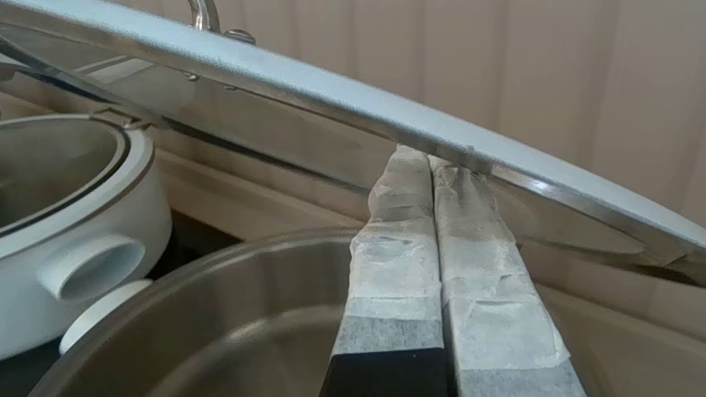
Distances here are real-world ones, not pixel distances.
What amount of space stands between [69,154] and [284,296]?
16.66 inches

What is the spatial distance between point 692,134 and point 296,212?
1.418 ft

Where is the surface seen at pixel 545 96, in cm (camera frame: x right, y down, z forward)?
(15.6, -8.2, 38.7)

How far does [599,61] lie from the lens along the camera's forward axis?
34.5 cm

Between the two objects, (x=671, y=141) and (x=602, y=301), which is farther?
(x=602, y=301)

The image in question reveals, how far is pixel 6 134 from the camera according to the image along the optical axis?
649 millimetres

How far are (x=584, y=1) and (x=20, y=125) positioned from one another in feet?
2.197

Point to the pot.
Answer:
[201,334]

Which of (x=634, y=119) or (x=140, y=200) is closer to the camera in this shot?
(x=634, y=119)

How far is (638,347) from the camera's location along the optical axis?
0.410m

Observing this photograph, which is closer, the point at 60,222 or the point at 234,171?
the point at 60,222

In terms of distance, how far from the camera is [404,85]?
0.468 m

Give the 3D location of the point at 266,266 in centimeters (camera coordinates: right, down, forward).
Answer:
(-6.2, 4.9, 36.4)

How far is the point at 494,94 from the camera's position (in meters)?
0.415

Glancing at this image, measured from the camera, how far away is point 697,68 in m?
0.307

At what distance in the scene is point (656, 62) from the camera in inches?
12.65

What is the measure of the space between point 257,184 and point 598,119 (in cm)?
45.6

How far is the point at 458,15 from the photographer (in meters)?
0.393
